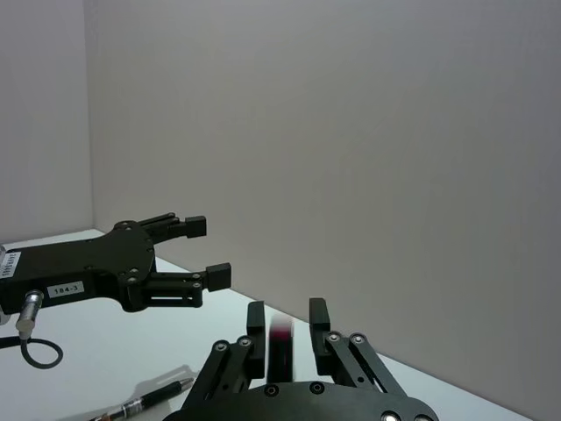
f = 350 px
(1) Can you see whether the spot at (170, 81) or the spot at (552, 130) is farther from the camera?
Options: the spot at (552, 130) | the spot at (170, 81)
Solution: the spot at (170, 81)
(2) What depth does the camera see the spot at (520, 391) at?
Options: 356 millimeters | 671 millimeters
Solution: 356 millimeters
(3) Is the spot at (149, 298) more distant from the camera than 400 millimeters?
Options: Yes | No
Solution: No
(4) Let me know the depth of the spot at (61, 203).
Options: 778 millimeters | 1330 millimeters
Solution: 778 millimeters
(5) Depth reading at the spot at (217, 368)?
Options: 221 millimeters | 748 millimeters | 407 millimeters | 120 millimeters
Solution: 120 millimeters
